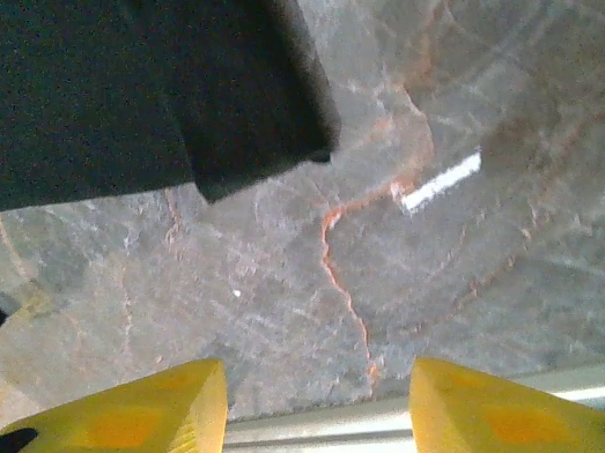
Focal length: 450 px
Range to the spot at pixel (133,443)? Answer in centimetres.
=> 7.3 centimetres
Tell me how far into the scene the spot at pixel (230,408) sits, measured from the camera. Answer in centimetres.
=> 29.9 centimetres
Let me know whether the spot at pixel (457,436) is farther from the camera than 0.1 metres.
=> no
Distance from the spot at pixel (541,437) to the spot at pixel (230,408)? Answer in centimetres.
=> 25.8 centimetres
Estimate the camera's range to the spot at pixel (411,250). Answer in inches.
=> 5.0 inches
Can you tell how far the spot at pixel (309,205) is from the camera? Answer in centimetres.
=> 13.2 centimetres
